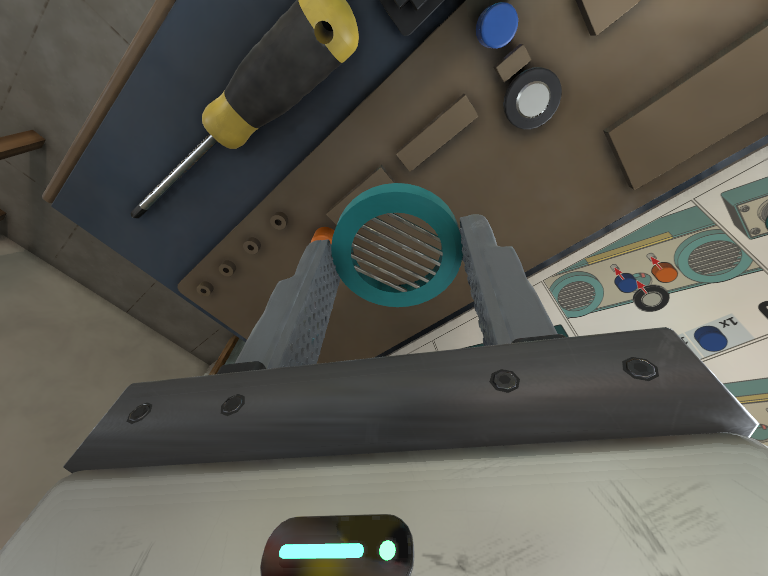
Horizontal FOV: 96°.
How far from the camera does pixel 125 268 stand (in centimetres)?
134.7

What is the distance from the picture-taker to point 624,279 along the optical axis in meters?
0.229

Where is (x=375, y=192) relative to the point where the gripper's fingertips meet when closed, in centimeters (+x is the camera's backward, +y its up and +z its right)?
(1.7, 2.0, -0.9)

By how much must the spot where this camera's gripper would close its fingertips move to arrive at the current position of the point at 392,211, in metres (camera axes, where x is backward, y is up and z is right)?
(0.016, 0.013, -0.002)

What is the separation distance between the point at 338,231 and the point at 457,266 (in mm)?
53

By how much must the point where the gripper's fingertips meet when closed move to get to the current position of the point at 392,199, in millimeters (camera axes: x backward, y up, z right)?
(19, 17, -2)

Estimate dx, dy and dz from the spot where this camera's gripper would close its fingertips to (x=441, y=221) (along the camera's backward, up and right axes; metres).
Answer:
(0.015, 0.009, 0.017)

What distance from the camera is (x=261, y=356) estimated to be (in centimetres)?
9.5

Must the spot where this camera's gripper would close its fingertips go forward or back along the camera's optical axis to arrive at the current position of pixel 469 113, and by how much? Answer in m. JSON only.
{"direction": "forward", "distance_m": 0.045}

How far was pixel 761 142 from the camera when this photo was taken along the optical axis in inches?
8.21

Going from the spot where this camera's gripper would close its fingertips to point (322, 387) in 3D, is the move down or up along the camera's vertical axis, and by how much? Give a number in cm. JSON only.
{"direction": "down", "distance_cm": 3.6}

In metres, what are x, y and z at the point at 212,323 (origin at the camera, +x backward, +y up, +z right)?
(-1.497, -0.154, -0.746)

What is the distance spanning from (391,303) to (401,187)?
54 mm

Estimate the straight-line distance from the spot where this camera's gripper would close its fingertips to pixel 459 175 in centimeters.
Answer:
10.1

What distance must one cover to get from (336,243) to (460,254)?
0.052 m

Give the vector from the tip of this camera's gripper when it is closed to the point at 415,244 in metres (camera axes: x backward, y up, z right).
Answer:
(-0.103, 0.015, 0.018)

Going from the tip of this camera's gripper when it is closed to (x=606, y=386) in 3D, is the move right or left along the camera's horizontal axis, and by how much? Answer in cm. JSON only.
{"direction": "right", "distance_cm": 2.9}

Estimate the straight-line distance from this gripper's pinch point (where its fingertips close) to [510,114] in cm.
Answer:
11.1

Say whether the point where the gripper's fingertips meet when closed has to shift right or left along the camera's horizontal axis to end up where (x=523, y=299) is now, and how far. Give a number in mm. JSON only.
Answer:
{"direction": "right", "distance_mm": 32}

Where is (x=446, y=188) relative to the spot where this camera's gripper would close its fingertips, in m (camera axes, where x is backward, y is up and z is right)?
(-0.077, 0.049, 0.036)
